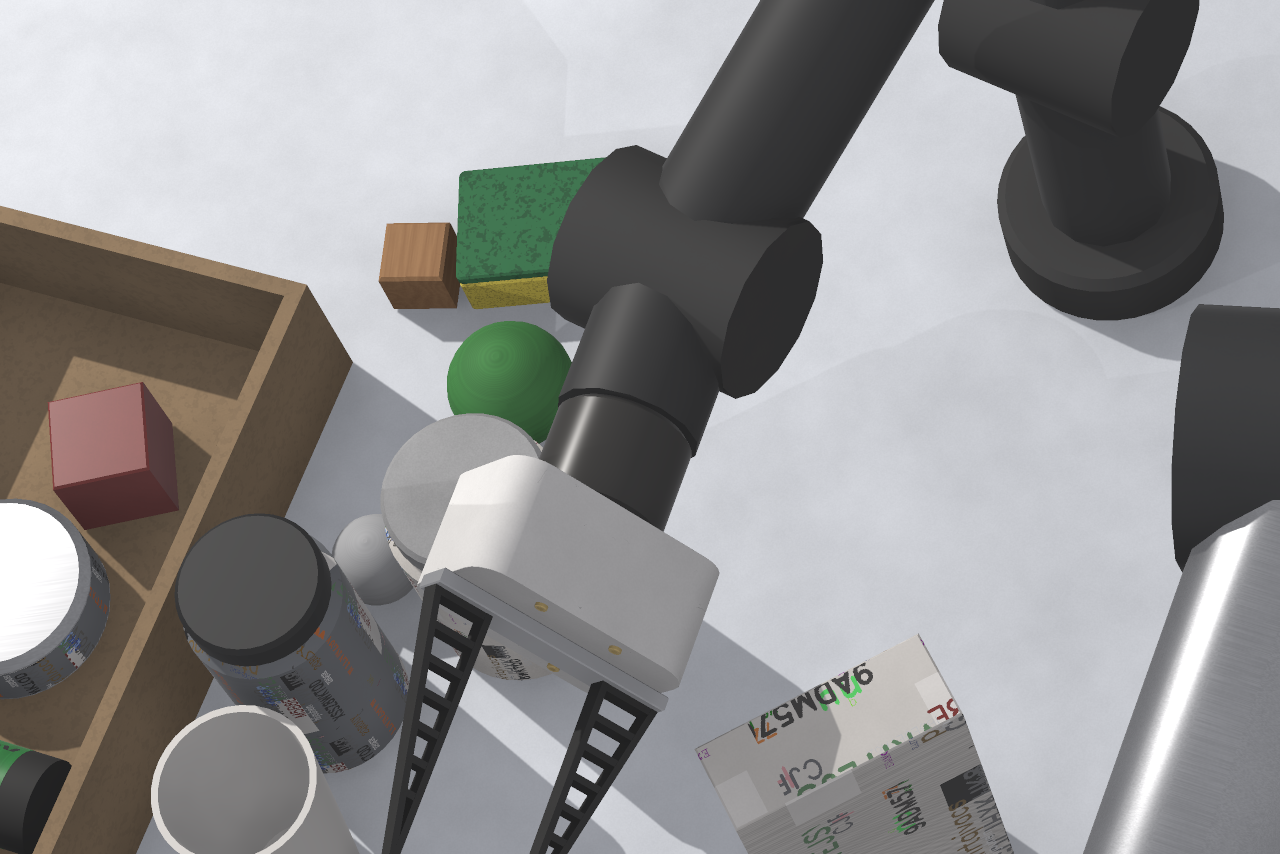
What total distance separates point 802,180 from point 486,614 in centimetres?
20.5

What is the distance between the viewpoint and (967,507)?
1736 mm

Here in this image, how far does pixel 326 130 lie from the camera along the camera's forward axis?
1.890 metres

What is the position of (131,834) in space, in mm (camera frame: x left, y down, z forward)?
(218, 175, 1737)

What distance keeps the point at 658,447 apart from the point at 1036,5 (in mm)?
246

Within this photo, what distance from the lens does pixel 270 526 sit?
1.651 m

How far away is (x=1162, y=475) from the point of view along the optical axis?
172.3 cm

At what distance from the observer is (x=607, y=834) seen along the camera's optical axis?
1.704 m

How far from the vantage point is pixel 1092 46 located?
1584mm

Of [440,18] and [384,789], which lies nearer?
[384,789]

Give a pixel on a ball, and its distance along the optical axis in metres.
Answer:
(509, 375), 1.748 metres

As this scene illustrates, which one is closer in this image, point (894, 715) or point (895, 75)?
point (894, 715)

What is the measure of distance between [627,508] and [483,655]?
245mm

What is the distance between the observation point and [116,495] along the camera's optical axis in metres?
1.792

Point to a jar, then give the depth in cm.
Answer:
(292,636), 162.9 cm

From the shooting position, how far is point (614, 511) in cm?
148.4

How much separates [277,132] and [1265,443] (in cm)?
83.6

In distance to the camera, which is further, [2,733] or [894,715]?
[2,733]

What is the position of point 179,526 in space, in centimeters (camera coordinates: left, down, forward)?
(20.6, 4.4, 180.9)
